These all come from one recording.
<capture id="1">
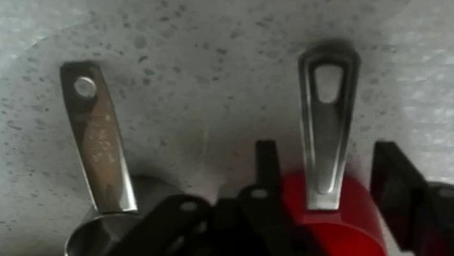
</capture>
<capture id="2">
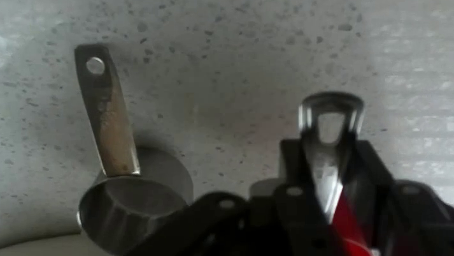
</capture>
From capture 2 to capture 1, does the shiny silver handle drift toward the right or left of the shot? right
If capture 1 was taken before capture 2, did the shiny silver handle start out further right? yes
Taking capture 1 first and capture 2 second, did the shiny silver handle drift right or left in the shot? left
